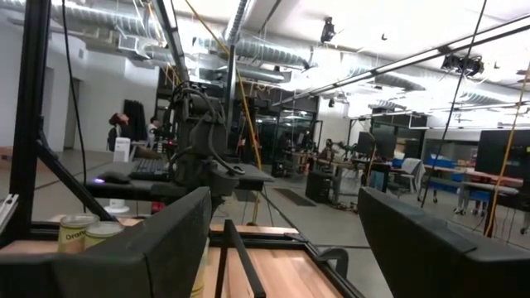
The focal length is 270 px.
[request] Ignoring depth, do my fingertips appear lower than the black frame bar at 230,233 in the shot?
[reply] No
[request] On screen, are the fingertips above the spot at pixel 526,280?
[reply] Yes
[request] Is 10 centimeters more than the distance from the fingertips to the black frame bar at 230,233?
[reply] No
